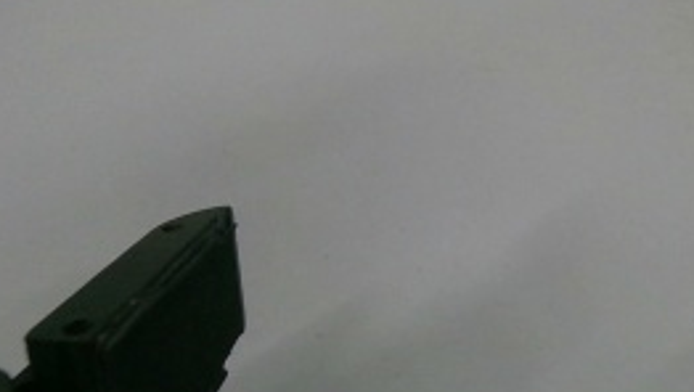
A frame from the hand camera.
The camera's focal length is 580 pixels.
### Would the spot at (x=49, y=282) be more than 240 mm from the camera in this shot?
No

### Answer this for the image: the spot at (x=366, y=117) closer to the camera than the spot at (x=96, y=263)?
No

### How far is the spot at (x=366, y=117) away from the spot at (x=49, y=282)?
~88 mm

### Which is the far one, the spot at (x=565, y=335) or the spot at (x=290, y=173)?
The spot at (x=290, y=173)

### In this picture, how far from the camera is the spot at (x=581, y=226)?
~143 mm

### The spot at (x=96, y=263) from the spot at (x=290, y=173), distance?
~50 mm

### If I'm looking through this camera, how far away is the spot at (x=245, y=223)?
~147 mm

